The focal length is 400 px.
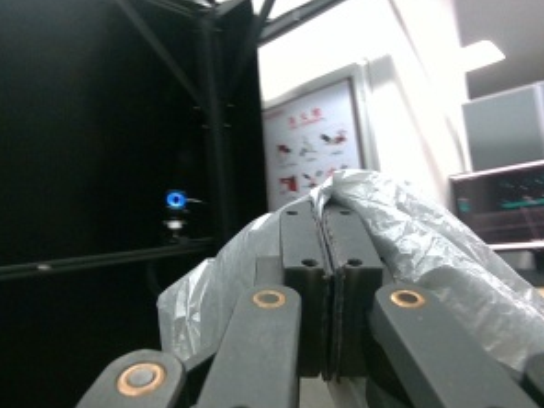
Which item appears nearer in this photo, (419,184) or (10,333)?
(10,333)

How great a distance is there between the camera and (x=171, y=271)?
162.1 centimetres

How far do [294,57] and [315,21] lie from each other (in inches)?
6.71

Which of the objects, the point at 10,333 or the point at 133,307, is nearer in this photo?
the point at 10,333

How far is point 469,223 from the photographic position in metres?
1.71

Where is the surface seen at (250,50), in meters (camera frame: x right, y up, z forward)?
(-0.081, 0.597, 1.562)

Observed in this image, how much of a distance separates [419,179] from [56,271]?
133.6 centimetres

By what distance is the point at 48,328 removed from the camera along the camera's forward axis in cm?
128.3

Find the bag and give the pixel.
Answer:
[434,245]

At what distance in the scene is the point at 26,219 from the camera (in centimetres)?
123.4

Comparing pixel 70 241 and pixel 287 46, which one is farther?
pixel 287 46

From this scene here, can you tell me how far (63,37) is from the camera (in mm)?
1379

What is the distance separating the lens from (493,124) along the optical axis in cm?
192.8

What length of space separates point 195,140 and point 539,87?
5.169 feet

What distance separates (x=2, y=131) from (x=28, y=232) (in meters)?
0.31

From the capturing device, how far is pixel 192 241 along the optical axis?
5.356ft

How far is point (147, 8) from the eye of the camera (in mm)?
1579

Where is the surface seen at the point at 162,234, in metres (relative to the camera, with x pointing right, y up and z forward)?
(-0.424, -0.118, 1.564)
